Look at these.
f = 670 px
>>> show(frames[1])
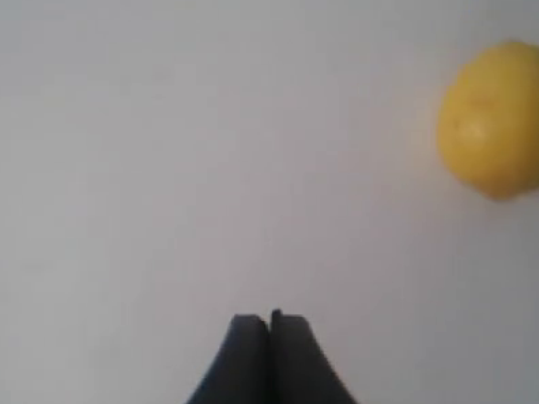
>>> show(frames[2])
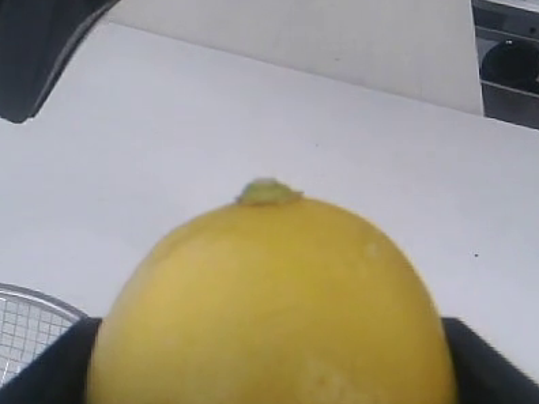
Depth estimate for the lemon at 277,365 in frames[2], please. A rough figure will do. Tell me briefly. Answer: Roughly 82 mm.
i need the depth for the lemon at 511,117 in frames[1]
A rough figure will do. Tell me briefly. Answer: Around 244 mm.
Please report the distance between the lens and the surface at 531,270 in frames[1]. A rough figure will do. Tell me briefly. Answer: 296 mm, roughly.
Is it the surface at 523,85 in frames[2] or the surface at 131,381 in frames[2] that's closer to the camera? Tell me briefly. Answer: The surface at 131,381 in frames[2] is closest.
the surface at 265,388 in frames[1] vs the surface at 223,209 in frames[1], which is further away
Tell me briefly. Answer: Probably the surface at 223,209 in frames[1].
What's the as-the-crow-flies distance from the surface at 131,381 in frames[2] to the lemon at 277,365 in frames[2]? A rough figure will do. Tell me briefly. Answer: Just about 19 mm.
